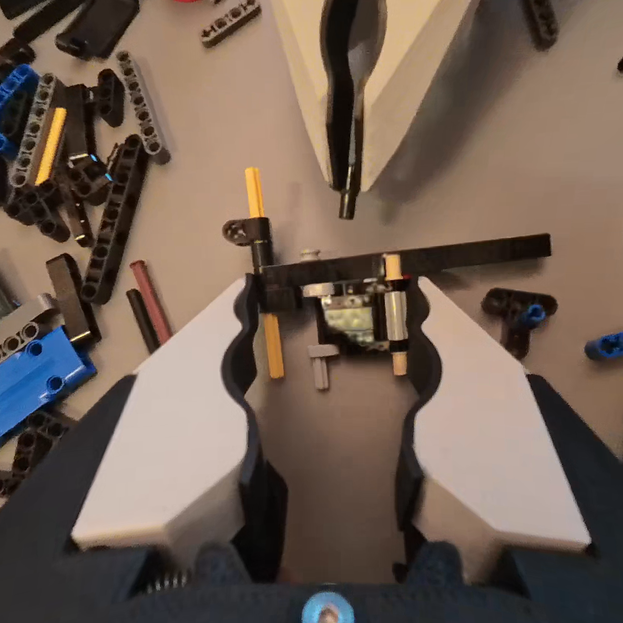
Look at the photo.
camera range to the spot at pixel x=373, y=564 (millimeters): 134
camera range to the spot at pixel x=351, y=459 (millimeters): 144
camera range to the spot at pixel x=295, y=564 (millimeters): 138
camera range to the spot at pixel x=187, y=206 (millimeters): 178
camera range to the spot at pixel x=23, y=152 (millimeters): 188
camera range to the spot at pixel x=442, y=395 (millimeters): 84
